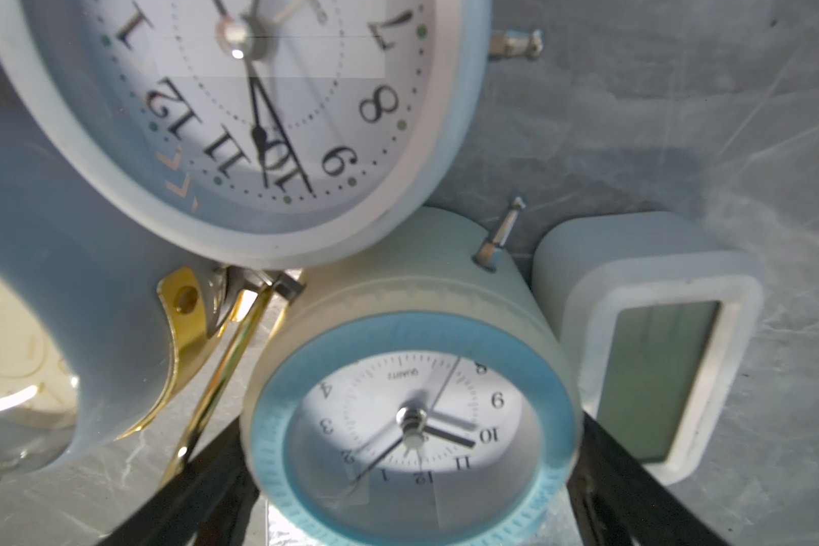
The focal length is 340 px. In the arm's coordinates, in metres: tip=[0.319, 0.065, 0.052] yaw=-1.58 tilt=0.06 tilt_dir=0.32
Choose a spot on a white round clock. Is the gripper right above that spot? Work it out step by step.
White round clock: at (251, 80)
Going straight down, the gripper lands at: (415, 429)
Error right in the image ≈ -0.032 m
Error up in the image ≈ 0.084 m
Image right, in the arm's axes = (cos(yaw), sin(yaw)) = (cos(-1.58), sin(-1.58)) = (-0.009, -1.000)
Image up, in the arm's axes = (-sin(yaw), cos(yaw)) = (1.000, -0.009)
Move = error right · image right + error up · image up = -0.032 · (-0.009, -1.000) + 0.084 · (1.000, -0.009) = (0.084, 0.031) m
New position = tip + move = (0.319, 0.065) + (0.084, 0.031) = (0.403, 0.096) m
Length of the move = √(0.084² + 0.031²) = 0.090 m
Lined up (within 0.02 m)? 0.090 ≥ 0.02, so no
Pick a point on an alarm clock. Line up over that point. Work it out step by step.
Alarm clock: at (78, 311)
Going straight down, the gripper lands at: (415, 429)
Error right in the image ≈ -0.070 m
Error up in the image ≈ 0.042 m
Image right, in the arm's axes = (cos(yaw), sin(yaw)) = (cos(-1.58), sin(-1.58)) = (-0.009, -1.000)
Image up, in the arm's axes = (-sin(yaw), cos(yaw)) = (1.000, -0.009)
Move = error right · image right + error up · image up = -0.070 · (-0.009, -1.000) + 0.042 · (1.000, -0.009) = (0.043, 0.070) m
New position = tip + move = (0.319, 0.065) + (0.043, 0.070) = (0.362, 0.135) m
Length of the move = √(0.043² + 0.070²) = 0.082 m
Lined up before the move (within 0.02 m)? 0.082 ≥ 0.02, so no
